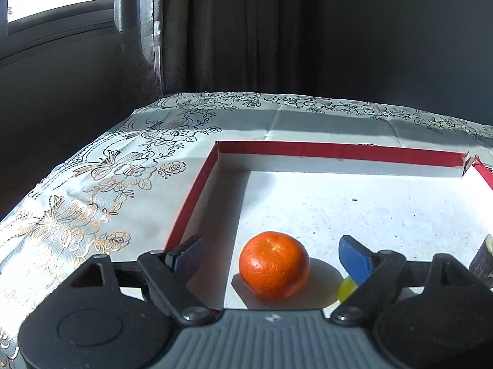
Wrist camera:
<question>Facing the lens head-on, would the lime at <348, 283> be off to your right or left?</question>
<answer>left</answer>
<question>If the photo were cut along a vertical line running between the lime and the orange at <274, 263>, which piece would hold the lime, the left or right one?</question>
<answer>right</answer>
